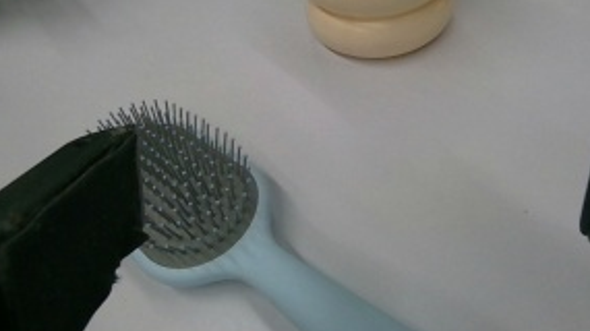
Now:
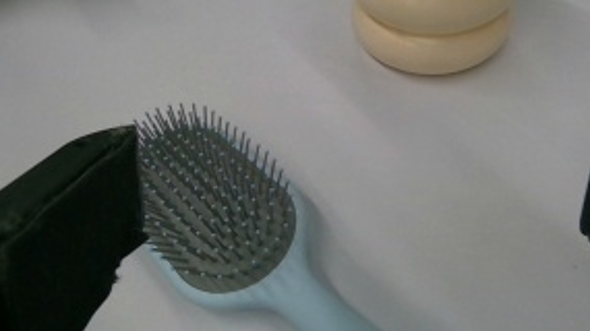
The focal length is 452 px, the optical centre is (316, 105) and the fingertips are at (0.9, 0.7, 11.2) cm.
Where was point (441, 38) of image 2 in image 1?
[387, 20]
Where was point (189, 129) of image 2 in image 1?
[151, 120]
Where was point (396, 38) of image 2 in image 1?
[346, 25]
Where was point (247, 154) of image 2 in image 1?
[207, 137]
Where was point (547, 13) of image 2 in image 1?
out of view
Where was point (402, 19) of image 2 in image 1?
[349, 6]
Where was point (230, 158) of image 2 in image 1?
[191, 142]
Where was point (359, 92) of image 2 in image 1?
[316, 80]
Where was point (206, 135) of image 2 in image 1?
[167, 124]
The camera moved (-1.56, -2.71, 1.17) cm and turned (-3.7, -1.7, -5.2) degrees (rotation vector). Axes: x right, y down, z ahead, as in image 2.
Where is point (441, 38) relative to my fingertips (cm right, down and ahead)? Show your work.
In image 1: (387, 20)
Lens distortion: small
With the camera's turn undone = (387, 20) rotated by (3.7, 1.7, 5.2) degrees = (411, -4)
Parallax in y = -4 - 38 = -42 px
Pixels from centre = -4 - 105 = -109 px
Depth = (focal length * move down - pixels from centre * move ahead) / parallax = (452 * (-2.71) - (-109) * 1.17) / (-42) = (-1224.92 - (-127.53)) / (-42) = -1097.39 / (-42) = 26.1 cm
Right of the camera = (x - centre x) * depth / focal length = (441 - 316) * 26.1 / 452 = 7.2 cm
Down from the camera = (y - centre y) * depth / focal length = (38 - 105) * 26.1 / 452 = -3.9 cm
From the fingertips = (right, down, depth) - fingertips = (7.2, -3.9, 26.1) - (0.9, 0.7, 11.2) = (6.3, -4.6, 14.9) cm
Would the fingertips close on that exact spot? no
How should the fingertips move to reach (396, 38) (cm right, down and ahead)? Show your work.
In image 1: (346, 25)
Lens distortion: small
With the camera's turn undone = (346, 25) rotated by (3.7, 1.7, 5.2) degrees = (369, -2)
Parallax in y = -2 - 38 = -40 px
Pixels from centre = -2 - 105 = -107 px
Depth = (focal length * move down - pixels from centre * move ahead) / parallax = (452 * (-2.71) - (-107) * 1.17) / (-40) = (-1224.92 - (-125.19)) / (-40) = -1099.73 / (-40) = 27.5 cm
Right of the camera = (x - centre x) * depth / focal length = (396 - 316) * 27.5 / 452 = 4.9 cm
Down from the camera = (y - centre y) * depth / focal length = (38 - 105) * 27.5 / 452 = -4.1 cm
From the fingertips = (right, down, depth) - fingertips = (4.9, -4.1, 27.5) - (0.9, 0.7, 11.2) = (4.0, -4.8, 16.3) cm
Would the fingertips close on that exact spot? no
